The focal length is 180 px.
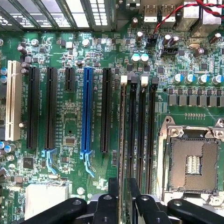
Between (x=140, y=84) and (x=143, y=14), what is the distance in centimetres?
7.4

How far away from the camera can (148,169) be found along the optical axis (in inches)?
7.81

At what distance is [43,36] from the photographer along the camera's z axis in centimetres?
20.7

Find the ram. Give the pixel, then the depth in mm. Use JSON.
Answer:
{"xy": [122, 135], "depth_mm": 196}

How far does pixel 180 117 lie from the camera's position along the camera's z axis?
20.0cm

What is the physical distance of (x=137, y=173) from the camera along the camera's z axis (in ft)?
0.652

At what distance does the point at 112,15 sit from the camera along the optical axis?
0.175 meters

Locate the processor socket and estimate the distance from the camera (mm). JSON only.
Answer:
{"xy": [194, 165], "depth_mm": 198}

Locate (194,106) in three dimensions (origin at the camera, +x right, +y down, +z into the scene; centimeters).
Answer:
(8.9, -0.6, 19.9)

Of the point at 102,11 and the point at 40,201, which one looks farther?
the point at 40,201

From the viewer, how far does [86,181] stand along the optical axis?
203mm

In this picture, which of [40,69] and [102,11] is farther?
[40,69]

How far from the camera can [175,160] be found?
0.198 metres

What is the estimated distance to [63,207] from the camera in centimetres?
8.9

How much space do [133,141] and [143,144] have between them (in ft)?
0.035

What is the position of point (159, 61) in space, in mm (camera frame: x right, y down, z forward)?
(52, -55, 202)

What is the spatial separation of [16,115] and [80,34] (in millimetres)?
114

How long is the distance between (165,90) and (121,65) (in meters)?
0.056

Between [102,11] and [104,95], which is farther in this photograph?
[104,95]
